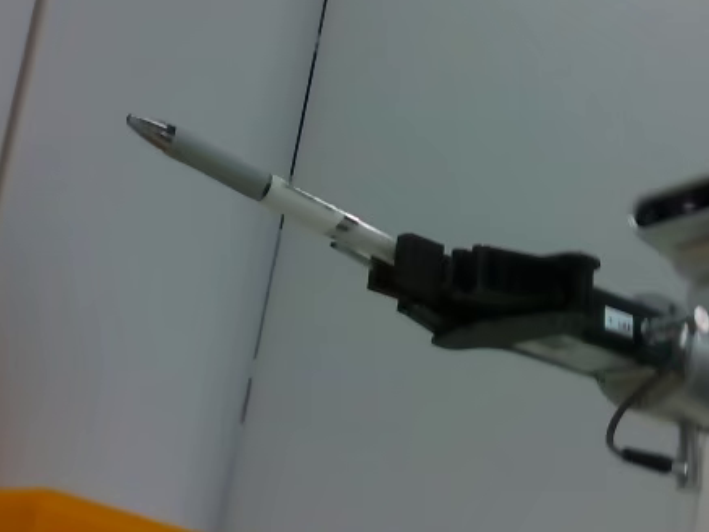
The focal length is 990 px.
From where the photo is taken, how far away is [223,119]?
0.80 meters

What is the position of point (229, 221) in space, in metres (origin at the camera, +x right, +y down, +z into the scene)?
(-0.107, -0.038, 0.841)

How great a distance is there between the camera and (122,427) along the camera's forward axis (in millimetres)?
735

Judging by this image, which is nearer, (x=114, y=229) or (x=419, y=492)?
(x=114, y=229)

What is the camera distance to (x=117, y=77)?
0.65 meters

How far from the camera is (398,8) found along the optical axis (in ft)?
3.06

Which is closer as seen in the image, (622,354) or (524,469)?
(622,354)

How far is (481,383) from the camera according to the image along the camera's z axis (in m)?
0.85

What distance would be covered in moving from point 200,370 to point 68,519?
269 mm

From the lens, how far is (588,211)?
0.84 meters

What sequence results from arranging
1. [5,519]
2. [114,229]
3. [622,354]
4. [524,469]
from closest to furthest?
1. [622,354]
2. [5,519]
3. [114,229]
4. [524,469]

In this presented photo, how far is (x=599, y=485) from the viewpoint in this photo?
2.641 ft

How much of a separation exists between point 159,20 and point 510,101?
1.099 ft

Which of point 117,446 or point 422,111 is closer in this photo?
point 117,446

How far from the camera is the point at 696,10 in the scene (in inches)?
33.09

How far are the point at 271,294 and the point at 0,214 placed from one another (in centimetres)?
38.7

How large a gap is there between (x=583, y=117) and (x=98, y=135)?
1.393 ft

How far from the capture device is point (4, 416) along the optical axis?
1.974 feet

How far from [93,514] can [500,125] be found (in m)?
0.49

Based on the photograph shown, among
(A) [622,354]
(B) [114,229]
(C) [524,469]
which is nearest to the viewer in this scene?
(A) [622,354]

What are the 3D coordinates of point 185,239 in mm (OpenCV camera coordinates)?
(-133, -21, 775)

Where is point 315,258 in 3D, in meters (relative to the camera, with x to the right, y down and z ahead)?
(-0.036, -0.007, 0.921)

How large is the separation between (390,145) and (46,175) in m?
0.39
